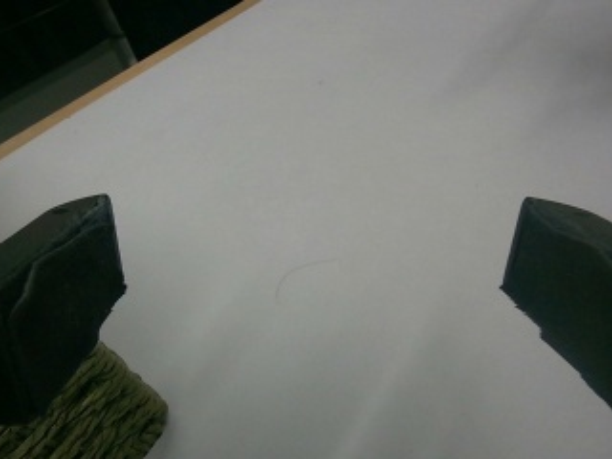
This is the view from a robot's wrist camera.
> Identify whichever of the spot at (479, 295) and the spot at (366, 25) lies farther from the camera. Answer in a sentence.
The spot at (366, 25) is the more distant one.
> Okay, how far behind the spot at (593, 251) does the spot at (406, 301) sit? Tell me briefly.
By about 10.5 centimetres.
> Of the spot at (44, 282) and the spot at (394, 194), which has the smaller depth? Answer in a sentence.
The spot at (44, 282) is the nearer one.
